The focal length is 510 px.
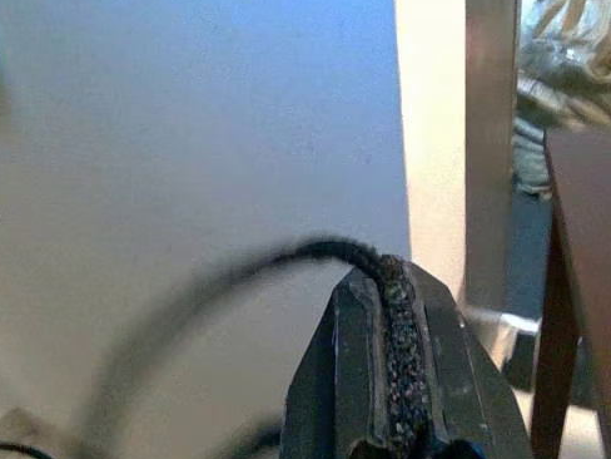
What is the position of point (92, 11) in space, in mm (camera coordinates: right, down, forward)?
(-176, -180, 422)

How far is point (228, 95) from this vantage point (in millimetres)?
383

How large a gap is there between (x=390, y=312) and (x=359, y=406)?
0.018m

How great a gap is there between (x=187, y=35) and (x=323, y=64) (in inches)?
4.68

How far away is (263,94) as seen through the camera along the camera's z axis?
1.198 ft

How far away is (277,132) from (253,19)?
79 millimetres

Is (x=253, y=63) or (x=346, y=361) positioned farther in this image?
(x=253, y=63)

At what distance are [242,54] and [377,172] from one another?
0.421ft

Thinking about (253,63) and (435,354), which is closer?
(435,354)

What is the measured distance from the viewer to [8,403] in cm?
98.9

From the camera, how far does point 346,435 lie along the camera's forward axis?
0.222 ft

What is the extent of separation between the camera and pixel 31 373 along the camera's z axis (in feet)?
2.887

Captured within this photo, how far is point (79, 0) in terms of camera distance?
42.3 cm

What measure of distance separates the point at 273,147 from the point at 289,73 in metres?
0.060

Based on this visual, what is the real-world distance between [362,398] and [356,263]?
0.100 feet

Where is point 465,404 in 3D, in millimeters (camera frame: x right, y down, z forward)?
(23, 25, 71)

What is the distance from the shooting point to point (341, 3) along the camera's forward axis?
0.988 ft

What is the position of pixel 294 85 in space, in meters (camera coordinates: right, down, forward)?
(-0.007, -0.099, 0.347)

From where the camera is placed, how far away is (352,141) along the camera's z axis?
34.2 centimetres

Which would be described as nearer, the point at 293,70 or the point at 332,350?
the point at 332,350

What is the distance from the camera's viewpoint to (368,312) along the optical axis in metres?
0.083
